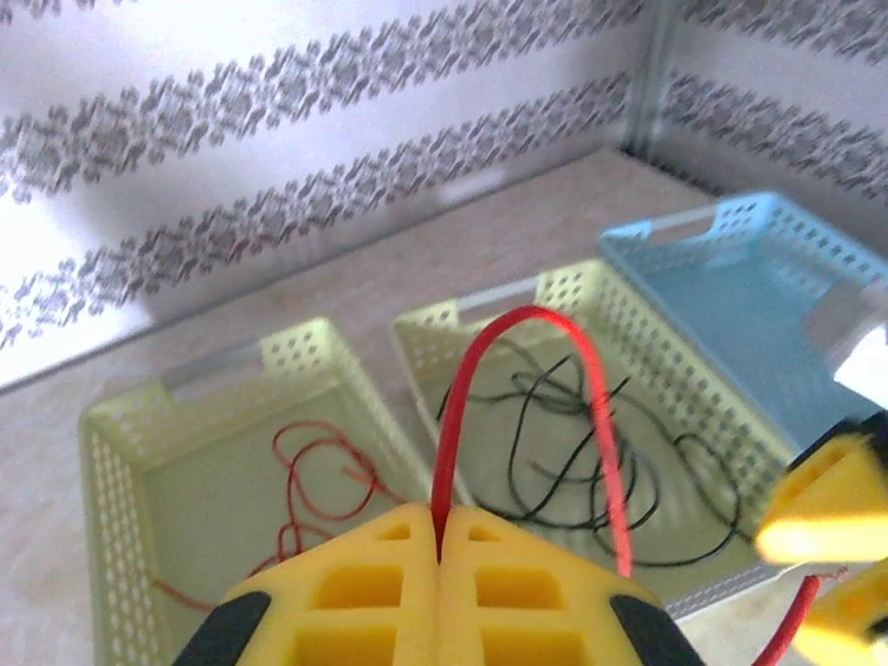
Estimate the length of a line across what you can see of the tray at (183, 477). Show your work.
Real span ≈ 16.5 cm
Opposite edges: (147, 383), (260, 561)
Span in pixels = √((260 − 147)² + (561 − 383)²) = 211 px
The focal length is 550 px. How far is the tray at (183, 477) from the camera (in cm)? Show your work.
Depth = focal length × real span / span in pixels = 550 × 16.5 / 211 = 43.0 cm
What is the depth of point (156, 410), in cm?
44.2
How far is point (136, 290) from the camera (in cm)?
58.5
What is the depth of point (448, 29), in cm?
60.9
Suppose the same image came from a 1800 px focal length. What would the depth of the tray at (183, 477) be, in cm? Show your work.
Depth = focal length × real span / span in pixels = 1800 × 16.5 / 211 = 140.8 cm
